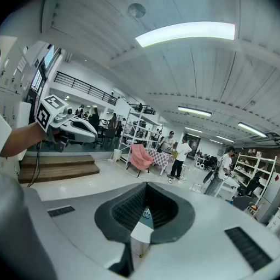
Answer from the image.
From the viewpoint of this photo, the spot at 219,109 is 224cm away.
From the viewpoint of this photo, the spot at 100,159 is 314cm away.
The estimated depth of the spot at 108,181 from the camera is 206cm.
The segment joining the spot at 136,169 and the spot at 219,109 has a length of 403cm.
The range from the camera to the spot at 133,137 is 334cm.
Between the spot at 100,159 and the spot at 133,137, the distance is 160cm.
